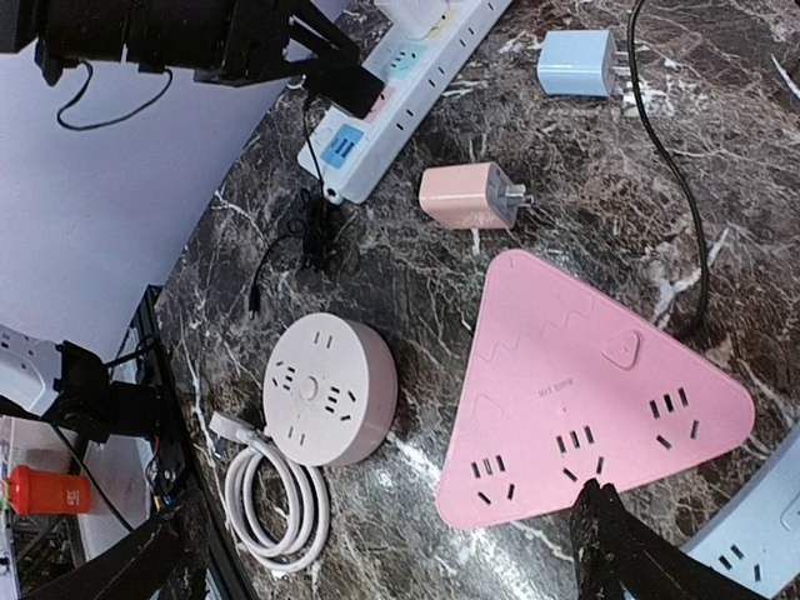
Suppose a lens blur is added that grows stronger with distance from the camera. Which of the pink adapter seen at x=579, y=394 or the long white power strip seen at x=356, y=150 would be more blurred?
The long white power strip.
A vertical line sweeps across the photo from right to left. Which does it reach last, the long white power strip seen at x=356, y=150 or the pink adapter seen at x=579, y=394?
The long white power strip.
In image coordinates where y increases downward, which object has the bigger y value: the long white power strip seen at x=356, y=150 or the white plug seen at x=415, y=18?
The long white power strip.
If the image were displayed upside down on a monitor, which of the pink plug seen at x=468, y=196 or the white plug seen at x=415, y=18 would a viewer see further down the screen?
The white plug.
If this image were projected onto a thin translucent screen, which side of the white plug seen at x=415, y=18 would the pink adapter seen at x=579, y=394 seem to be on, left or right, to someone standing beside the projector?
Right.
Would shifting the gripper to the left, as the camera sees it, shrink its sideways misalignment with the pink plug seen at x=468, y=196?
No.
